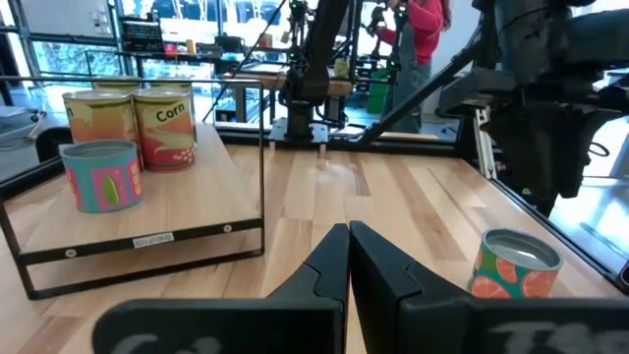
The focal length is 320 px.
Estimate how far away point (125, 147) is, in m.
0.346
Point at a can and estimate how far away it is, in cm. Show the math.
Position in the image: (162, 102)
Opposite edges: (140, 132), (192, 125)
Size in pixels = sqrt((192 - 140)^2 + (132 - 125)^2) = 52 px
Real size ≈ 6.3 cm
Depth = focal length * real size / size in pixels = 320 * 6.3 / 52 = 38.8 cm
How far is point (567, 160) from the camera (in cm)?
26.9
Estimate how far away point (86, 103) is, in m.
0.346
